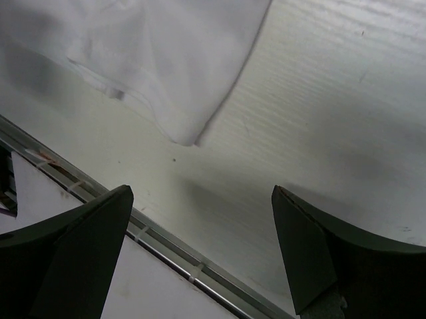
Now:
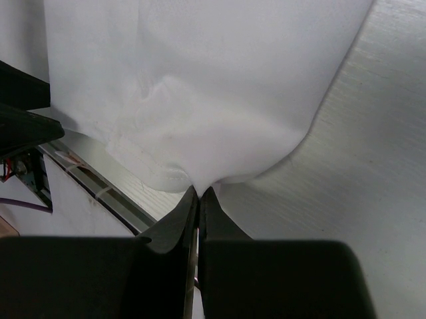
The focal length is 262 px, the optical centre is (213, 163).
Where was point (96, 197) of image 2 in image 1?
[68, 189]
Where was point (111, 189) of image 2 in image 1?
[83, 182]
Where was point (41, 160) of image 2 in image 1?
[9, 159]
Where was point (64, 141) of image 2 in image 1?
[37, 136]
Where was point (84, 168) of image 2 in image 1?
[55, 165]
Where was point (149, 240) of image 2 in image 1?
on the gripper
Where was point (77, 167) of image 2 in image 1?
[48, 164]
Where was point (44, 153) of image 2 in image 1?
[13, 151]
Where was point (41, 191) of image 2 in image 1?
[5, 193]
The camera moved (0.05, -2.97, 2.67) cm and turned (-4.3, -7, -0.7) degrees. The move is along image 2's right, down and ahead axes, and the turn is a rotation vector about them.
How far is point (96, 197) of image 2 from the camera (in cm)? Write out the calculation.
Match in image 1: (68, 189)
Lens distortion: small
With the camera's turn undone = (68, 189) rotated by (4.3, 7, 0.7) degrees = (108, 167)
Disparity in y = 167 - 197 = -30 px
Pixels from centre = 167 - 163 = 4 px
Depth = (focal length * move down - pixels from centre * move ahead) / disparity = (262 * (-2.97) - 4 * 2.67) / (-30) = (-778.14 - 10.68) / (-30) = -788.82 / (-30) = 26.3 cm
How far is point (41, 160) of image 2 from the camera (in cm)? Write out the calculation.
Match in image 1: (9, 159)
Lens distortion: small
With the camera's turn undone = (9, 159) rotated by (4.3, 7, 0.7) degrees = (56, 138)
Disparity in y = 138 - 160 = -22 px
Pixels from centre = 138 - 163 = -25 px
Depth = (focal length * move down - pixels from centre * move ahead) / disparity = (262 * (-2.97) - (-25) * 2.67) / (-22) = (-778.14 - (-66.75)) / (-22) = -711.39 / (-22) = 32.3 cm
